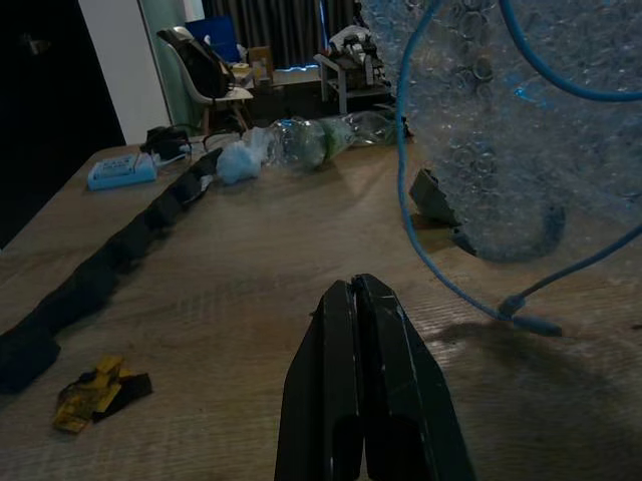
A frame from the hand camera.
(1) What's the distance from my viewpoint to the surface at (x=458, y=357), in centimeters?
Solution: Close to 23 centimeters.
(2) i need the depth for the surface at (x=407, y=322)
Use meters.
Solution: The depth is 0.08 meters.
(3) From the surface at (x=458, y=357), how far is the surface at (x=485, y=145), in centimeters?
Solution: Close to 12 centimeters.
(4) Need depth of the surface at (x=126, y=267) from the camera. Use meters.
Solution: The camera is 0.35 meters from the surface at (x=126, y=267).
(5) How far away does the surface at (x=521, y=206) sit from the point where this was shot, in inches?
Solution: The camera is 8 inches from the surface at (x=521, y=206).
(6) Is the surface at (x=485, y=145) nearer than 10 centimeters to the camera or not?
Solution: No.
